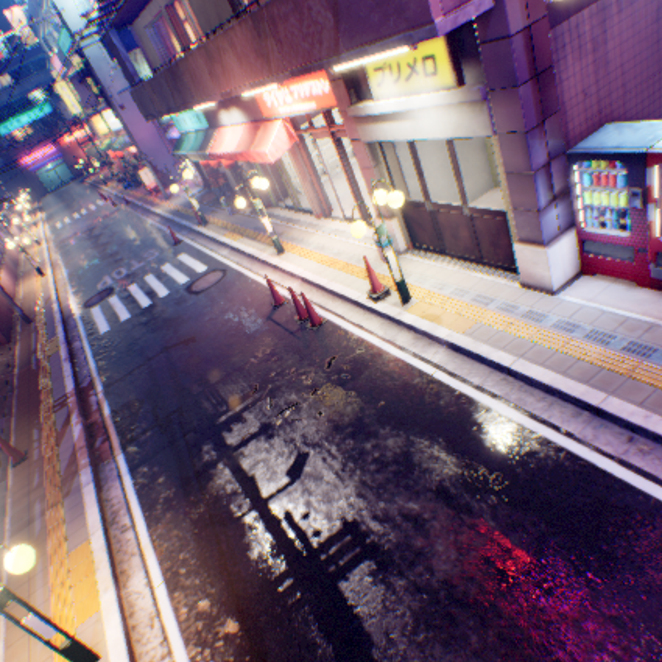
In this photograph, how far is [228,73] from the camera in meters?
11.4

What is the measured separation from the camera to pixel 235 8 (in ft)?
41.0

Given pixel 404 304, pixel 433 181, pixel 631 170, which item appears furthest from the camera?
pixel 433 181

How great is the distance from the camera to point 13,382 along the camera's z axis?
14675 mm

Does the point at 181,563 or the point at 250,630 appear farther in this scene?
the point at 181,563

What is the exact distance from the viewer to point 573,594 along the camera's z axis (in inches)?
187

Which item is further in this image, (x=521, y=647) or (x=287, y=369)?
(x=287, y=369)

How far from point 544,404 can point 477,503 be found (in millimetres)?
1757

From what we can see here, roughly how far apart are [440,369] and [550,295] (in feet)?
7.11

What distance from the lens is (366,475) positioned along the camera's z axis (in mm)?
6890

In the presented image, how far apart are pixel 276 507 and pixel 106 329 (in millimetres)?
11283

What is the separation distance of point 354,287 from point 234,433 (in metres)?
4.28

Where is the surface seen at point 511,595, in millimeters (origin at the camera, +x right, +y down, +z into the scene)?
(1802, 2660, 4931)

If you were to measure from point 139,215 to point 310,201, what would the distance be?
59.9 ft

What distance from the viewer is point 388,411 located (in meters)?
7.78

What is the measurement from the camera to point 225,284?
1502 cm

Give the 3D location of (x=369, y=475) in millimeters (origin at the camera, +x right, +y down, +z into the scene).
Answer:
(533, 2030, 6868)

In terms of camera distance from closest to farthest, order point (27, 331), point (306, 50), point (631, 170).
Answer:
point (631, 170) → point (306, 50) → point (27, 331)

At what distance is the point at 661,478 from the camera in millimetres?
5350

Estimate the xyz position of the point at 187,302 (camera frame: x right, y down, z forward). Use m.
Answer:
(-4.35, -0.82, 14.98)

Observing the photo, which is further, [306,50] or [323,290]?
[323,290]

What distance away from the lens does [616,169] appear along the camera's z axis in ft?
23.2

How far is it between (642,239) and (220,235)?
47.4 feet
